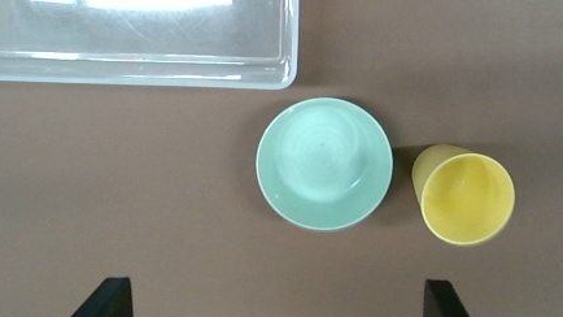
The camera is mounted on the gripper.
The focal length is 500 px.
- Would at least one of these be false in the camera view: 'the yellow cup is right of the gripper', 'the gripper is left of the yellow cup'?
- No.
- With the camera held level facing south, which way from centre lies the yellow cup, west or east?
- West.
